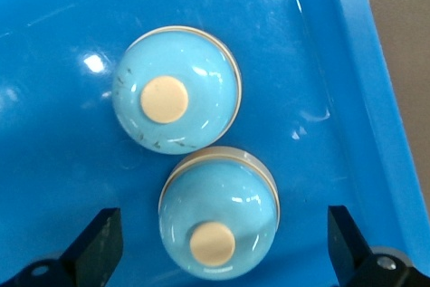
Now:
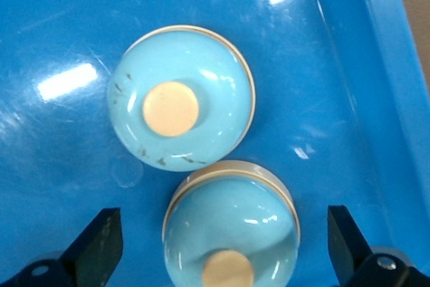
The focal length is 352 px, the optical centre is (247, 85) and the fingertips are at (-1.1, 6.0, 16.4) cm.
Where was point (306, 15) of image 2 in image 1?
[289, 18]
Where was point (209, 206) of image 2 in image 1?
[198, 185]
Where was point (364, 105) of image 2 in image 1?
[338, 99]
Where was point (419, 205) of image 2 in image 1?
[385, 190]
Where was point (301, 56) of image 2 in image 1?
[283, 54]
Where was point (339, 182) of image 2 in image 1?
[318, 168]
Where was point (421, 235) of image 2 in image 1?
[388, 219]
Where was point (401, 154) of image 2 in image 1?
[369, 144]
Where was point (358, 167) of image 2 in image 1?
[335, 155]
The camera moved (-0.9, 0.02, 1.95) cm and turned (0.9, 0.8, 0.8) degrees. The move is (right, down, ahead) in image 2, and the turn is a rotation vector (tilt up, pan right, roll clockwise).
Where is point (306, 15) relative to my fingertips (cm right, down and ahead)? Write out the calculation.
Same point in image 1: (289, 18)
Lens distortion: small
With the camera's turn undone = (289, 18) rotated by (-0.9, -0.8, -0.8) degrees = (283, 23)
Parallax in x = 283 - 306 = -23 px
Pixels from centre = 283 - 247 = 36 px
Depth = (focal length · move right - pixels from centre · move ahead) / parallax = (352 · (-0.9) - 36 · 1.95) / (-23) = (-316.8 - 70.2) / (-23) = -387 / (-23) = 16.8 cm
Right of the camera = (x - centre x) · depth / focal length = (306 - 247) · 16.8 / 352 = 2.8 cm
Down from the camera = (y - centre y) · depth / focal length = (15 - 85) · 16.8 / 352 = -3.3 cm
From the fingertips = (right, down, depth) - fingertips = (2.8, -3.3, 16.8) - (-1.1, 6.0, 16.4) = (3.9, -9.3, 0.4) cm
Between the fingers? no
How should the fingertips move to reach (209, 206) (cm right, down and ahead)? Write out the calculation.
Same point in image 1: (198, 185)
Lens distortion: small
With the camera's turn undone = (198, 185) rotated by (-0.9, -0.8, -0.8) degrees = (194, 192)
Parallax in x = 194 - 209 = -15 px
Pixels from centre = 194 - 247 = -53 px
Depth = (focal length · move right - pixels from centre · move ahead) / parallax = (352 · (-0.9) - (-53) · 1.95) / (-15) = (-316.8 - (-103.35)) / (-15) = -213.45 / (-15) = 14.2 cm
Right of the camera = (x - centre x) · depth / focal length = (209 - 247) · 14.2 / 352 = -1.5 cm
Down from the camera = (y - centre y) · depth / focal length = (206 - 85) · 14.2 / 352 = 4.9 cm
From the fingertips = (right, down, depth) - fingertips = (-1.5, 4.9, 14.2) - (-1.1, 6.0, 16.4) = (-0.4, -1.1, -2.2) cm
Between the fingers? maybe
